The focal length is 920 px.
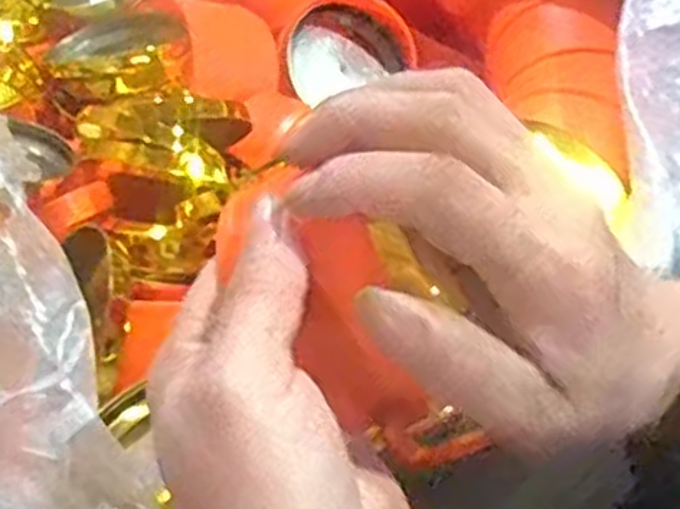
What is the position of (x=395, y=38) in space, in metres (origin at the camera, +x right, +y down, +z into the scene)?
(0.036, -0.140, 0.592)

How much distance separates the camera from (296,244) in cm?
26.9

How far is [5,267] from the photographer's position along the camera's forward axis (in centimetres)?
33.8

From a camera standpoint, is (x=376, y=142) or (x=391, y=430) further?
(x=391, y=430)

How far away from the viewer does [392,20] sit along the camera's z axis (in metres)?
0.58

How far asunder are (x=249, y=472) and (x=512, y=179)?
0.359 ft

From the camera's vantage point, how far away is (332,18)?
0.59 m

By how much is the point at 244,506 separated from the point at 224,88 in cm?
33.8

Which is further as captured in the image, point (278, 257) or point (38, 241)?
point (38, 241)

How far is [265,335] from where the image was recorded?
24.6cm

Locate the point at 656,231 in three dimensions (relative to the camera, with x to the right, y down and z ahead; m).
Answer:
(0.124, -0.010, 0.374)

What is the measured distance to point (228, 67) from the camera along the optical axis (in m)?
0.53

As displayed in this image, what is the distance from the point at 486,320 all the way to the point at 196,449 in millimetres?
89

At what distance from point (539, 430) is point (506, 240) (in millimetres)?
56

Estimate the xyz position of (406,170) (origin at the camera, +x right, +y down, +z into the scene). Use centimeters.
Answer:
(1.8, -2.3, 25.0)

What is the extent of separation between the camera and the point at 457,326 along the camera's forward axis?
0.825 ft

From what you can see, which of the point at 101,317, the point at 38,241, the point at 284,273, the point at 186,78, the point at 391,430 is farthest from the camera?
the point at 186,78

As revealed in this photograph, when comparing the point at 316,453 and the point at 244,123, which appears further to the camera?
the point at 244,123

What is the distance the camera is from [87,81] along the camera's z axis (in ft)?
1.67

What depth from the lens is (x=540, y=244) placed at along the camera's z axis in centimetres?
25.4

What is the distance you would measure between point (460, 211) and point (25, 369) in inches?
6.97

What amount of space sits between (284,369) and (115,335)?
0.597 feet

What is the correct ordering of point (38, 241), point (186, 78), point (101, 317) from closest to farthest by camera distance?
1. point (38, 241)
2. point (101, 317)
3. point (186, 78)
